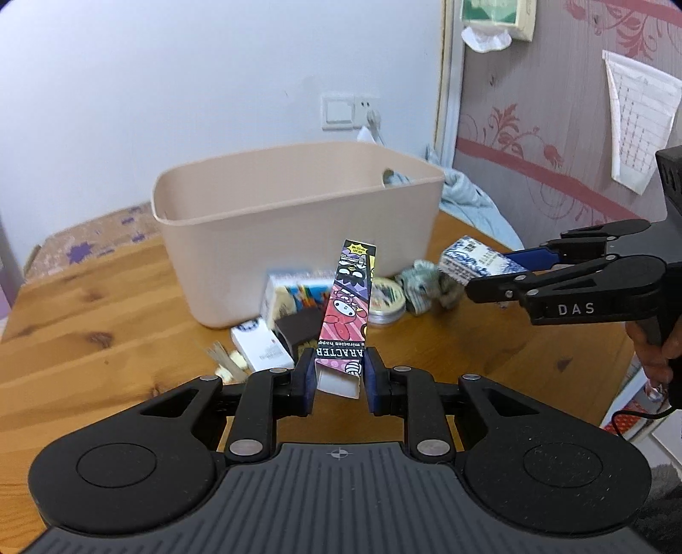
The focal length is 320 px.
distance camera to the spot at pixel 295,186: 441 mm.
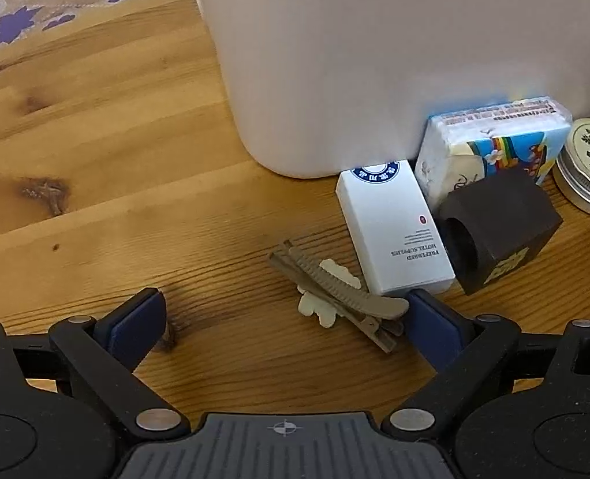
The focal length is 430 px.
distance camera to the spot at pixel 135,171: 210 mm.
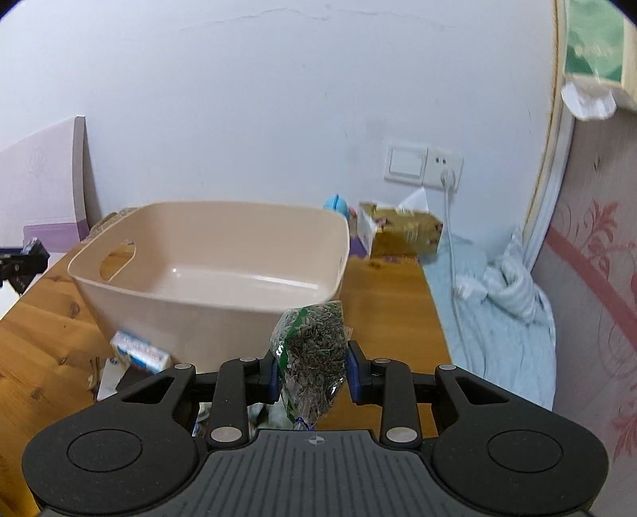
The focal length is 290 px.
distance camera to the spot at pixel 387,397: 75 mm.
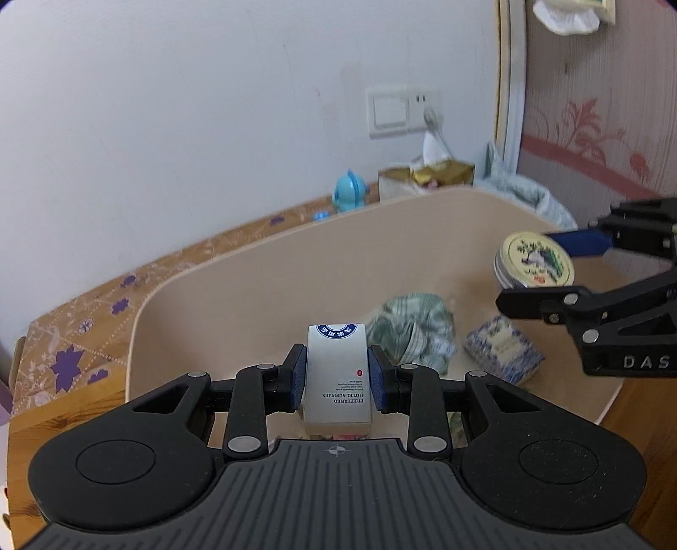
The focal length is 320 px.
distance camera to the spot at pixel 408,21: 414 mm.
